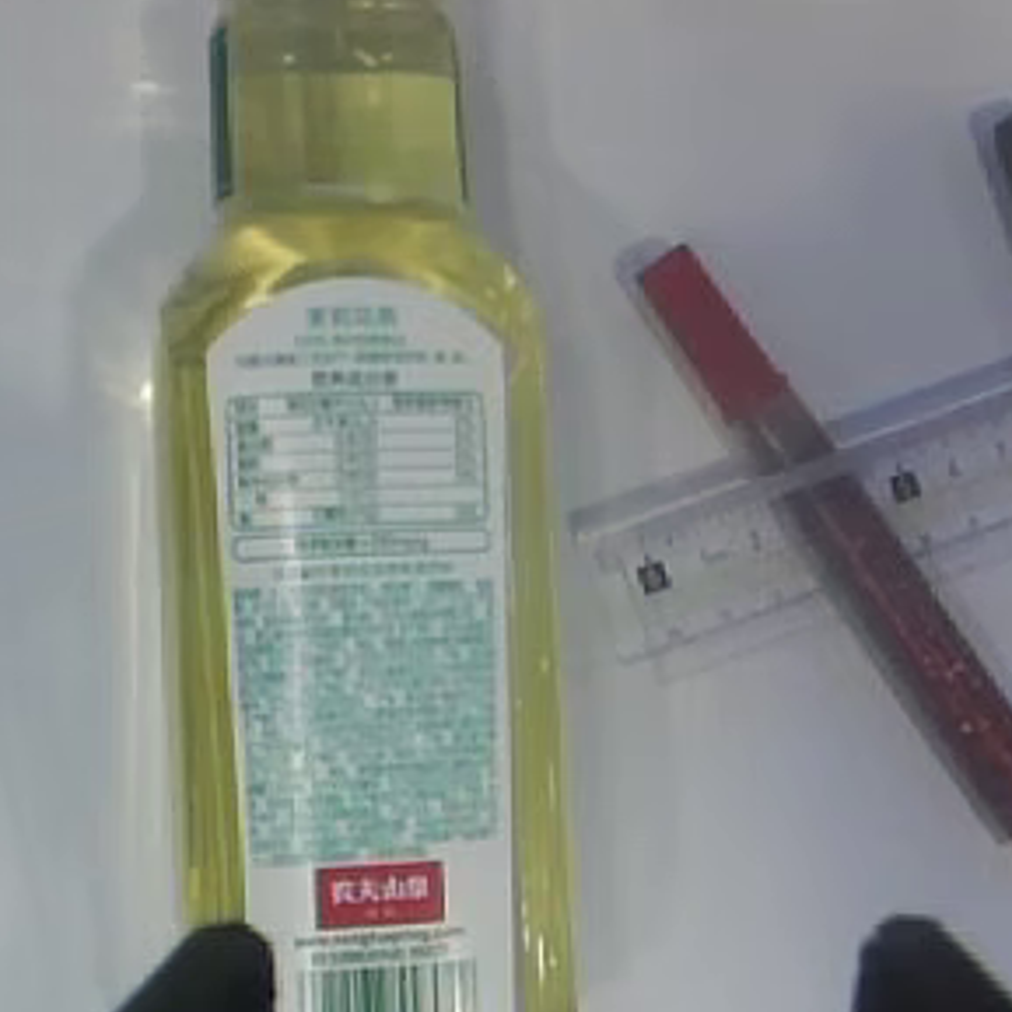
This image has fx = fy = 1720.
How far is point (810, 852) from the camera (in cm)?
32.2
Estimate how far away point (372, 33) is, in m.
0.275
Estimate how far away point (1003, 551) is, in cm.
33.0
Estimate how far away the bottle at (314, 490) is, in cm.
25.9
